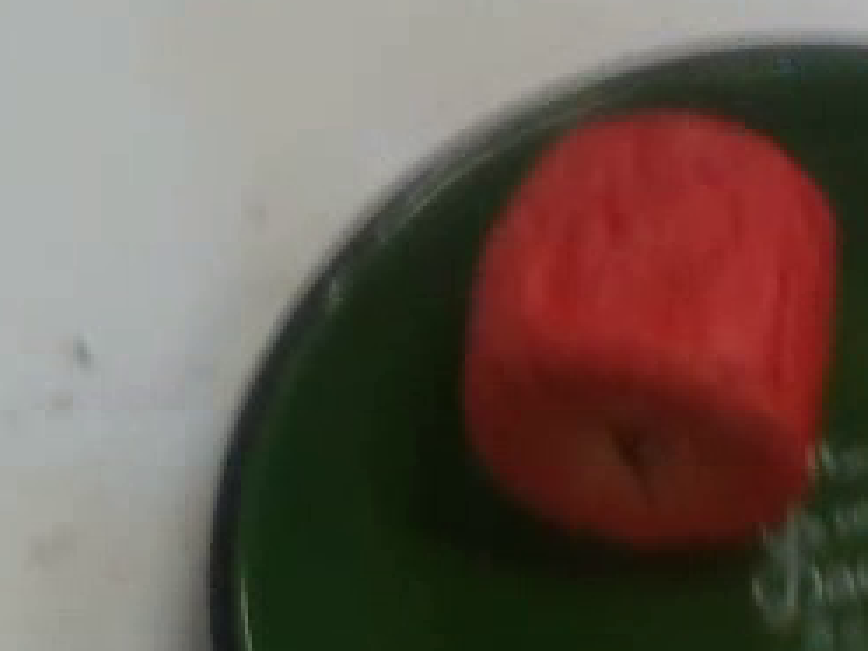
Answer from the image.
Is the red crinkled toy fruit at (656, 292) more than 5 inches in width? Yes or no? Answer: no
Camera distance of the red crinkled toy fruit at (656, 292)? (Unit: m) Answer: Maybe 0.362 metres.
